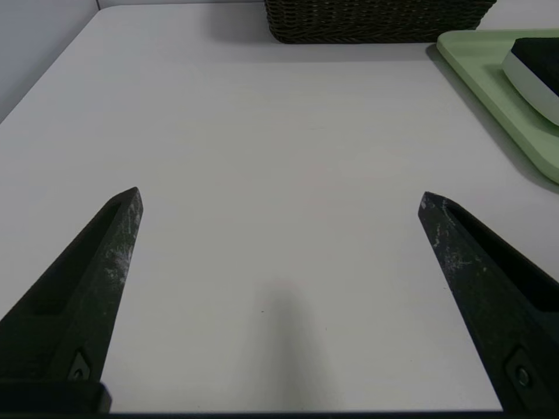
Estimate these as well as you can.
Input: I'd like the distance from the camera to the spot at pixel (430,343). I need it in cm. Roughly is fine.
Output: 18cm
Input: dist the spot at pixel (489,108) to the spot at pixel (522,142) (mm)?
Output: 54mm
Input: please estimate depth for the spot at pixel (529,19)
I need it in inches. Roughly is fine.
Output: 21in
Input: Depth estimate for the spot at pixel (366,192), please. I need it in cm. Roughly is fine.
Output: 26cm
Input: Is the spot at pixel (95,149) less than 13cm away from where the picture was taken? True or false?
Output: false
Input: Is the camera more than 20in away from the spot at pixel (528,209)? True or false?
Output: false
